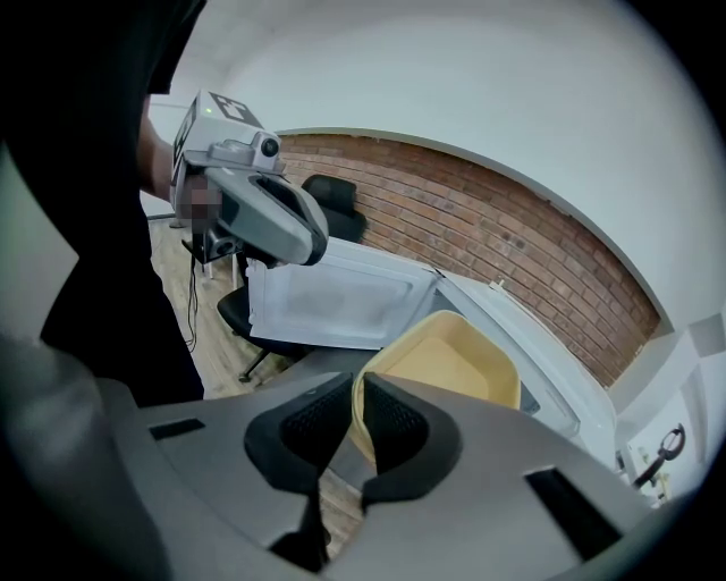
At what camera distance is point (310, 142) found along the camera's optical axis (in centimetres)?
94.8

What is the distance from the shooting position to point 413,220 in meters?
0.80

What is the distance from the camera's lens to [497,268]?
65.3cm

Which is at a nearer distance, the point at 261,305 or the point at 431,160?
the point at 261,305

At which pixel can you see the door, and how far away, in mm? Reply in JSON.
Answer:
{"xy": [328, 302], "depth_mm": 315}

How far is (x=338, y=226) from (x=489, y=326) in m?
0.83

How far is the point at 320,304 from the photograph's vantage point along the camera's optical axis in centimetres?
31.3

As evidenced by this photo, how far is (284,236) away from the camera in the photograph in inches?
3.63

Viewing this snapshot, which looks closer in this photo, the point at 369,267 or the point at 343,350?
the point at 369,267

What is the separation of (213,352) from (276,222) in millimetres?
1285

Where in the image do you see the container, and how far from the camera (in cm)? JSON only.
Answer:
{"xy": [454, 363], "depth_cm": 16.5}

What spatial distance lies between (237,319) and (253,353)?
0.43m

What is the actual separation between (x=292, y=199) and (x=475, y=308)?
29.6 centimetres

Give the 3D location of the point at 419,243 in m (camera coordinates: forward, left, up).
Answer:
(0.813, -0.275, 0.231)

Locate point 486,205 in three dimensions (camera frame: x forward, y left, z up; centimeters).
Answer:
(61.1, -53.5, 36.8)

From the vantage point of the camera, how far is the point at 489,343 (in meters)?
0.15

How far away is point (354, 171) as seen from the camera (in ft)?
2.85

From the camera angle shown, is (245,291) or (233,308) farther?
(245,291)

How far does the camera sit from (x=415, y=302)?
1.221 ft
